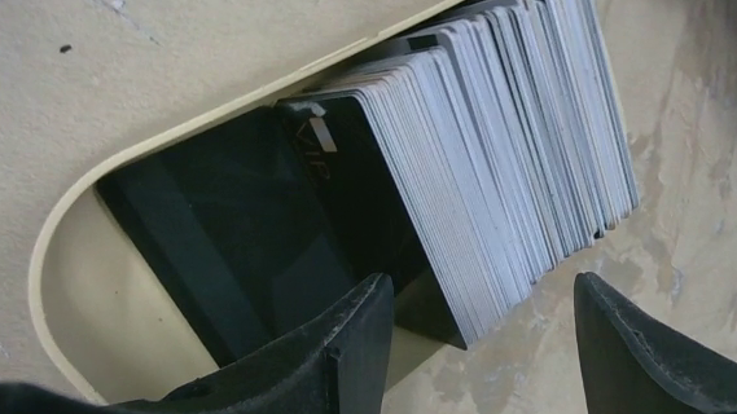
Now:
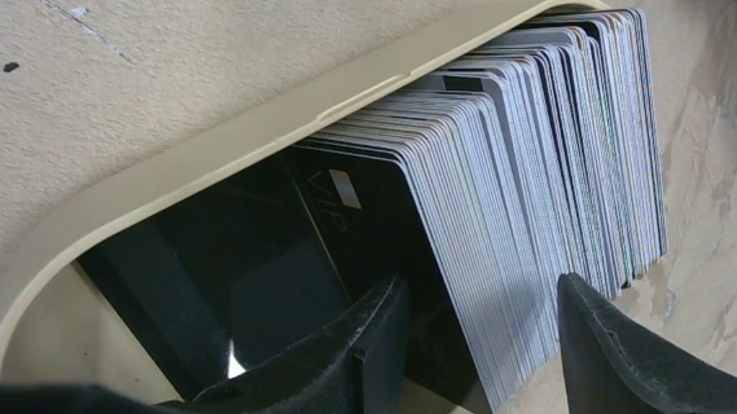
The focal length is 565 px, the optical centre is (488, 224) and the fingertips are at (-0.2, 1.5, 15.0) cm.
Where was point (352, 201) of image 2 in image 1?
[330, 145]
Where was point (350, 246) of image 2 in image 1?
[334, 193]
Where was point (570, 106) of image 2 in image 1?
[521, 58]
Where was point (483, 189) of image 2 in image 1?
[443, 129]
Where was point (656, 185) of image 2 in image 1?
[618, 136]
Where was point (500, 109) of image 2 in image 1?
[453, 58]
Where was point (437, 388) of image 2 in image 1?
[416, 329]
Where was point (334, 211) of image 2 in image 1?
[319, 160]
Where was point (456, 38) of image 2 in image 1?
[421, 8]
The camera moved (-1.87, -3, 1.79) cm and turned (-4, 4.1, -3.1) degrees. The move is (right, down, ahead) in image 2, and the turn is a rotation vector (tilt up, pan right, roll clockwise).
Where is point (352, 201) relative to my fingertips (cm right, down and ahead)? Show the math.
Same point in image 1: (330, 145)
Lens distortion: small
Without the rotation = (330, 145) rotated by (4, -4.1, 3.1) degrees = (289, 92)
Parallax in y = 92 - 201 = -109 px
Pixels from centre = 92 - 224 = -132 px
Depth = (focal length * move down - pixels from centre * move ahead) / parallax = (565 * (-3) - (-132) * 1.79) / (-109) = (-1695 - (-236.28)) / (-109) = -1458.72 / (-109) = 13.4 cm
Right of the camera = (x - centre x) * depth / focal length = (352 - 488) * 13.4 / 565 = -3.2 cm
Down from the camera = (y - centre y) * depth / focal length = (201 - 224) * 13.4 / 565 = -0.5 cm
Offset = (right, down, depth) - fingertips = (-3.2, -0.5, 13.4) - (-0.2, 1.5, 15.0) = (-3.0, -2.0, -1.6) cm
Between the fingers? no
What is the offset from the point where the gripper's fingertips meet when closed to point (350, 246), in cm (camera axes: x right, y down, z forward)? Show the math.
Same point in image 1: (334, 193)
Lens distortion: small
Without the rotation = (334, 193) rotated by (4, -4.1, 3.1) degrees = (291, 142)
Parallax in y = 142 - 246 = -104 px
Pixels from centre = 142 - 224 = -82 px
Depth = (focal length * move down - pixels from centre * move ahead) / parallax = (565 * (-3) - (-82) * 1.79) / (-104) = (-1695 - (-146.78)) / (-104) = -1548.22 / (-104) = 14.9 cm
Right of the camera = (x - centre x) * depth / focal length = (350 - 488) * 14.9 / 565 = -3.6 cm
Down from the camera = (y - centre y) * depth / focal length = (246 - 224) * 14.9 / 565 = 0.6 cm
Offset = (right, down, depth) - fingertips = (-3.6, 0.6, 14.9) - (-0.2, 1.5, 15.0) = (-3.4, -0.9, -0.1) cm
Between the fingers? maybe
